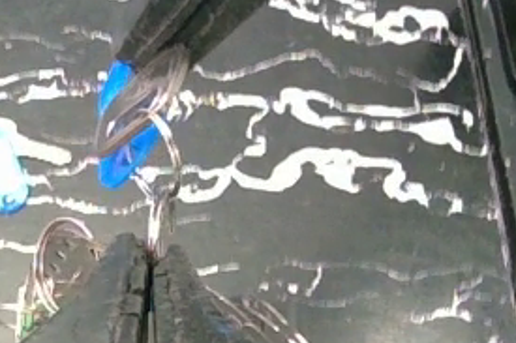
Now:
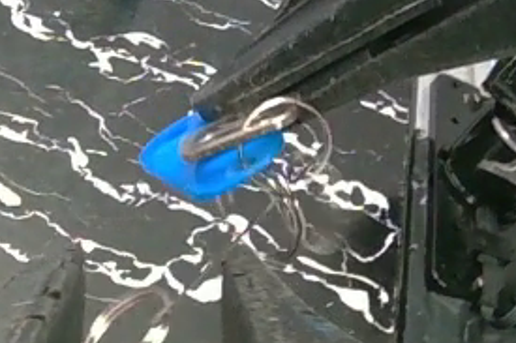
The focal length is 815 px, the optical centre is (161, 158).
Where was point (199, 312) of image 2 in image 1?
[277, 201]
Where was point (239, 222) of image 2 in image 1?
[294, 95]
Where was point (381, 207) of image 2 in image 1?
[440, 26]
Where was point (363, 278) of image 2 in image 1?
[440, 107]
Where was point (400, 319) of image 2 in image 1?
[492, 136]
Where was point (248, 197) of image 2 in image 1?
[296, 68]
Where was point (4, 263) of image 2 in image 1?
[74, 220]
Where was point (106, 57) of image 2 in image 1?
out of view
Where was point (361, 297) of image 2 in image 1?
[443, 127]
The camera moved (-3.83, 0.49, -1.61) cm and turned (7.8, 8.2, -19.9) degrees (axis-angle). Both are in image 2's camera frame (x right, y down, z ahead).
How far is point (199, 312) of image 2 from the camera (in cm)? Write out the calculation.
Match in image 1: (277, 201)
Lens distortion: small
Corrected for the turn = (277, 201) rotated by (-7.8, -8.2, 19.9) degrees = (122, 328)
Shift in x = 122 - 199 = -77 px
Pixels from centre = 122 - 161 = -39 px
Depth = (focal length * move right - pixels from centre * move ahead) / shift = (815 * (-3.83) - (-39) * (-1.61)) / (-77) = (-3121.45 - 62.79) / (-77) = -3184.24 / (-77) = 41.4 cm
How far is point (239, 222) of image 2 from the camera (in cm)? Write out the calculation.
Match in image 1: (294, 95)
Lens distortion: small
Corrected for the turn = (294, 95) rotated by (-7.8, -8.2, 19.9) degrees = (173, 233)
Shift in x = 173 - 239 = -66 px
Pixels from centre = 173 - 161 = 12 px
Depth = (focal length * move right - pixels from centre * move ahead) / shift = (815 * (-3.83) - 12 * (-1.61)) / (-66) = (-3121.45 - (-19.32)) / (-66) = -3102.13 / (-66) = 47.0 cm
